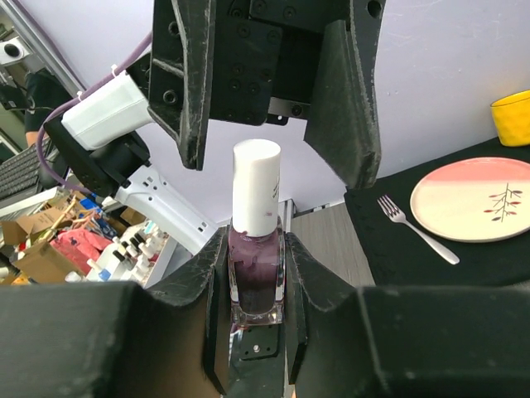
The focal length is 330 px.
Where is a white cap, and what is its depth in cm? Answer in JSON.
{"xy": [257, 157], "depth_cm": 10.1}
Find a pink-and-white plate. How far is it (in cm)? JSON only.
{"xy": [472, 199], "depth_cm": 55.6}
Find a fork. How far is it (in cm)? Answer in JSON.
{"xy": [389, 207], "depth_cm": 63.8}
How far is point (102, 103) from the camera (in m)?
0.360
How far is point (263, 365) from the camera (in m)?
0.510
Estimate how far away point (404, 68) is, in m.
0.620
